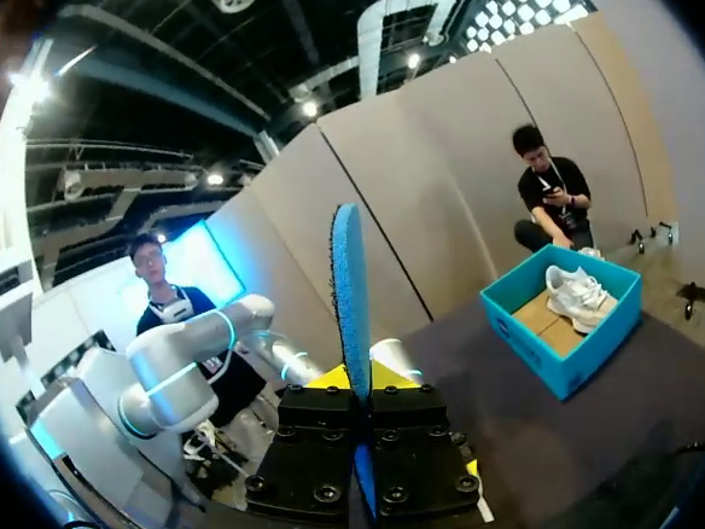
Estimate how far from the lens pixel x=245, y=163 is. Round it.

543 cm

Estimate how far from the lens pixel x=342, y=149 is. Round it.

149 cm

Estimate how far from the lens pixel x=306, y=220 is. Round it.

180 cm

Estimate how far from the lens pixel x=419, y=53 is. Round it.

414 cm

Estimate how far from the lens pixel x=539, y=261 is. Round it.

62 cm

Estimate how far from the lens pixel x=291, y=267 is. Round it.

205 cm

